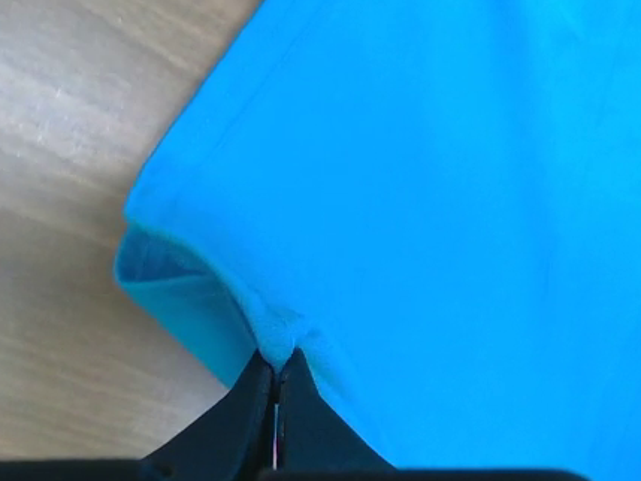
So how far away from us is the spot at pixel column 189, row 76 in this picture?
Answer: Its depth is about 205 mm.
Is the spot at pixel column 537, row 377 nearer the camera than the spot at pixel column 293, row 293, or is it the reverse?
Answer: The spot at pixel column 293, row 293 is nearer.
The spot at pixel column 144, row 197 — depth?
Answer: Close to 201 mm.
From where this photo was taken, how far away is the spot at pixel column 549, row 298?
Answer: Its depth is about 268 mm.
